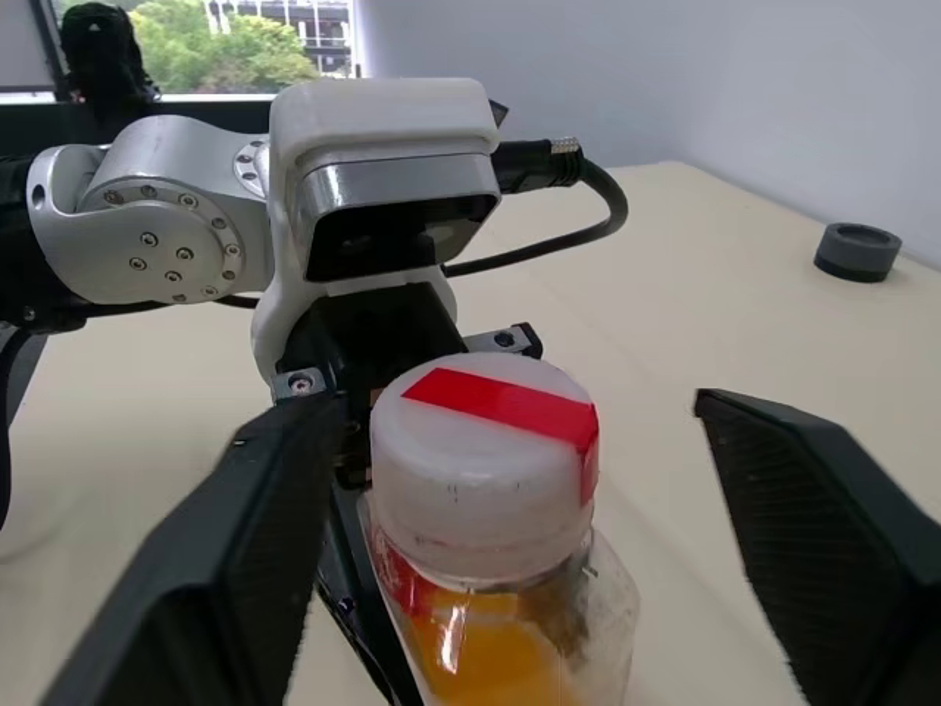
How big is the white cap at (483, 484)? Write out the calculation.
Physical span ≈ 4.1 cm
Edges: (483, 353), (483, 581)
Apparent span = 581 - 353 = 228 px
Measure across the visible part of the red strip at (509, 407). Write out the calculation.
Physical span ≈ 3.3 cm
Edges: (441, 367), (596, 458)
Apparent span = √((596 - 441)² + (458 - 367)²) = 180 px
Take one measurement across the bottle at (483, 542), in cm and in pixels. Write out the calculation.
Physical span ≈ 4.1 cm
Edges: (374, 568), (591, 517)
Apparent span = √((591 - 374)² + (568 - 517)²) = 223 px
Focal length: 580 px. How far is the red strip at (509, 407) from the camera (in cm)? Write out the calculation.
Distance = focal length · physical span / apparent span = 580 · 3.3 / 180 = 10.6 cm
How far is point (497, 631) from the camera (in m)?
0.097
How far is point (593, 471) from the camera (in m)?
0.095
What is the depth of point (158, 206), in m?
0.189
